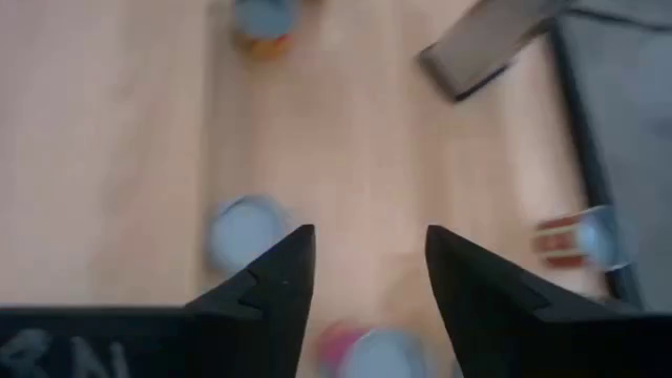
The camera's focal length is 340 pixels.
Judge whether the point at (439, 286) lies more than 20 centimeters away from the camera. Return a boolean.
false
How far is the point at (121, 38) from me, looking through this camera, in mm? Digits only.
283
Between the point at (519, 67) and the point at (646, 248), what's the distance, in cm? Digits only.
29
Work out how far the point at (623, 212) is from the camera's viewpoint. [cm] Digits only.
45
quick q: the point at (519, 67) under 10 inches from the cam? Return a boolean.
false
